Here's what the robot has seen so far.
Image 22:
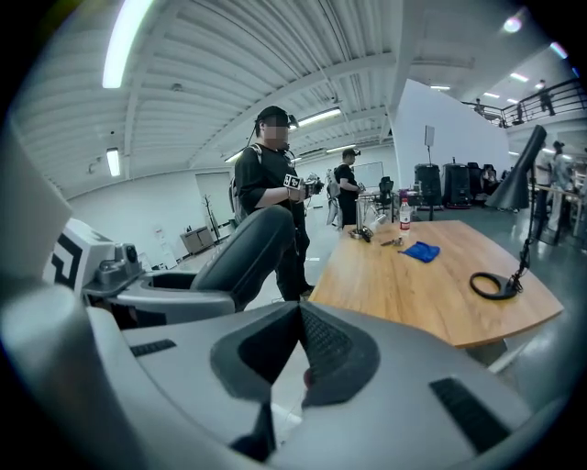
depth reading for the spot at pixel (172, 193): 11.0 ft
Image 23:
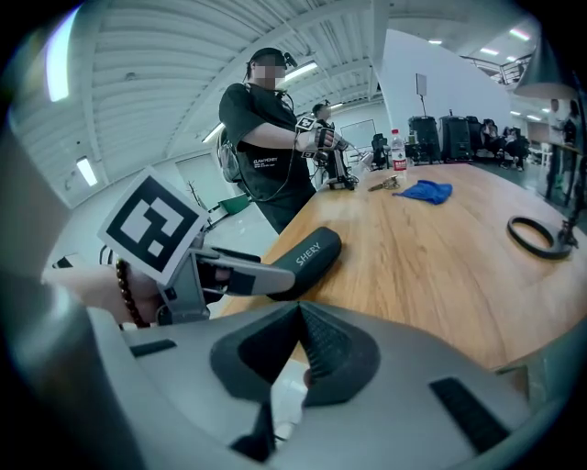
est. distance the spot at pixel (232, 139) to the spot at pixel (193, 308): 2.2 ft
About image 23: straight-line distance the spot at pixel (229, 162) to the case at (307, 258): 2.5 ft
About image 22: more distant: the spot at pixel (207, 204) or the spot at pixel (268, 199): the spot at pixel (207, 204)
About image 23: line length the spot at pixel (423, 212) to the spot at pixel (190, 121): 13.1 ft
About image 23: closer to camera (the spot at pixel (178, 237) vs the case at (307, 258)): the spot at pixel (178, 237)
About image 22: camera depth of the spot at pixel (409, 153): 7.5 ft
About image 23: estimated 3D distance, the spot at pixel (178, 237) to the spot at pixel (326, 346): 0.4 ft
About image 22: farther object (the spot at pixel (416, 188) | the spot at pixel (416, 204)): the spot at pixel (416, 188)
